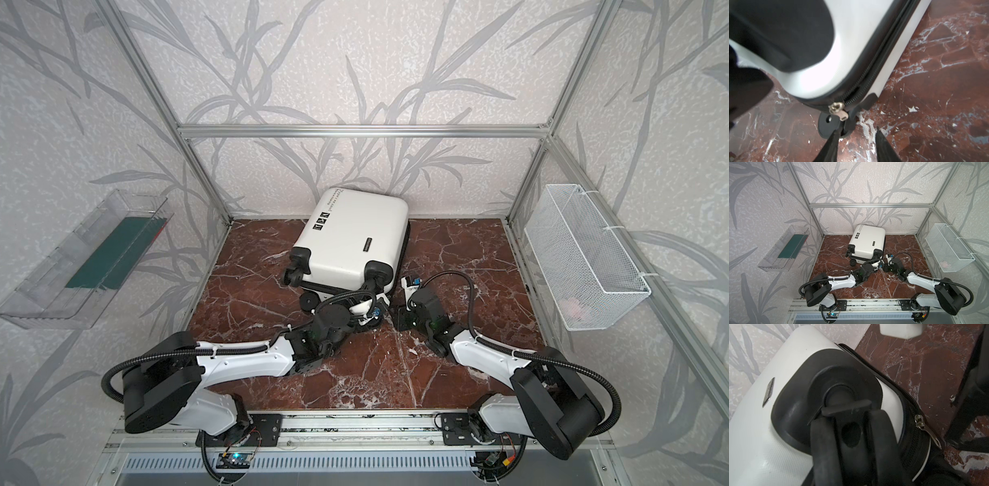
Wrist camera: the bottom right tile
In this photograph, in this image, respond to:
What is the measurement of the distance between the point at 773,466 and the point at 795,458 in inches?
0.60

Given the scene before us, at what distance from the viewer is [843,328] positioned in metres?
0.570

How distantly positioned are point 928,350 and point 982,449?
0.253 m

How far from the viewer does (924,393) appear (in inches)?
11.62

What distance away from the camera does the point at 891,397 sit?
0.158 metres

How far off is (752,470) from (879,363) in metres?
0.368

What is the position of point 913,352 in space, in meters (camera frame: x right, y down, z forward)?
(0.126, -0.114, 0.358)

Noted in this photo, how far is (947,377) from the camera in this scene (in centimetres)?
27.5

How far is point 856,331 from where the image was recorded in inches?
23.53

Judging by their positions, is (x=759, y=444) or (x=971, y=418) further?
(x=759, y=444)

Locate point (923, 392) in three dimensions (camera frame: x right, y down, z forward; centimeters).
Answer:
(12.1, -2.4, 29.7)

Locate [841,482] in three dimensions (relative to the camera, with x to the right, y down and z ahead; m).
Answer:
(-0.007, 0.027, 0.065)

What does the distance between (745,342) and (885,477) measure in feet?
1.777

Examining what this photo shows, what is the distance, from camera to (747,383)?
47.9 centimetres

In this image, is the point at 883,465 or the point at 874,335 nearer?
the point at 883,465

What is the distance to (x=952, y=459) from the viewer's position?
226 mm

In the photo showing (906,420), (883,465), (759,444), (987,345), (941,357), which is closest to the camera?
(883,465)

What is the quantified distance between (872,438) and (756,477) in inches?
3.69

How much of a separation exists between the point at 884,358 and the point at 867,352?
9.6 cm

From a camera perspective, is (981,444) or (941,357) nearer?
(981,444)

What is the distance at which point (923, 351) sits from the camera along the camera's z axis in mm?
336

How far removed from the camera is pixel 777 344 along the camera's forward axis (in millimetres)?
483

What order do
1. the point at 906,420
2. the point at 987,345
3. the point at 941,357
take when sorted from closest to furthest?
the point at 987,345
the point at 906,420
the point at 941,357
